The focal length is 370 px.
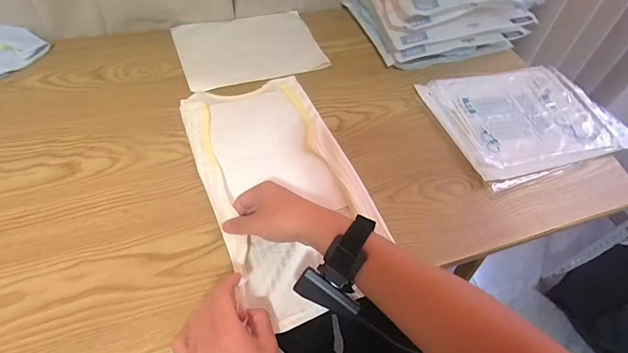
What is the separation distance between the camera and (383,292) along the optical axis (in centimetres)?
35.8

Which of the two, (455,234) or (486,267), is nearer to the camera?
(455,234)

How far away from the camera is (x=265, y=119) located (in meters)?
0.59

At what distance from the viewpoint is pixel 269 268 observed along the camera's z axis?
1.462ft

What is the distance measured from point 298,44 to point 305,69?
0.09m

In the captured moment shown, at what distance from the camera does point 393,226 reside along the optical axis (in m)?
0.49

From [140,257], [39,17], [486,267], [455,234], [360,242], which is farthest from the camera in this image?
[486,267]

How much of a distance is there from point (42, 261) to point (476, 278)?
1175 mm

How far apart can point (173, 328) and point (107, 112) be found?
36.7 cm

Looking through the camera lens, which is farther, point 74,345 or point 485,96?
point 485,96

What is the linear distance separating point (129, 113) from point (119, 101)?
0.122 feet

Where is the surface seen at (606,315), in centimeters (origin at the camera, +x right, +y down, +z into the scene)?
(81.4, 38.6, 101.0)

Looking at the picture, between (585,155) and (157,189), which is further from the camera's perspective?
(585,155)

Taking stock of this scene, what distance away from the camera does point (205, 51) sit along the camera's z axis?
2.286ft

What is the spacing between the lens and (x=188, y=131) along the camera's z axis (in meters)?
0.56

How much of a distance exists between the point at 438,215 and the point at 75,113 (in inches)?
22.42

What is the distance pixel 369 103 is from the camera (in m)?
0.63

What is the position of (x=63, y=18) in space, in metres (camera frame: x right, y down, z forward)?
(-0.440, -0.277, 0.665)

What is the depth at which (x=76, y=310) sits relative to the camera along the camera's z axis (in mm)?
403

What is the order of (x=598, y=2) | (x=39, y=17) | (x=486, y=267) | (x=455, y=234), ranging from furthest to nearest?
(x=486, y=267) > (x=598, y=2) > (x=39, y=17) > (x=455, y=234)

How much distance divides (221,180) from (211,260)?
0.351ft

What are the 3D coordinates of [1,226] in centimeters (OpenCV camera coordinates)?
(-37.6, 6.1, 45.3)

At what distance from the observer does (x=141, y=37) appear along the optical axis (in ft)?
2.34
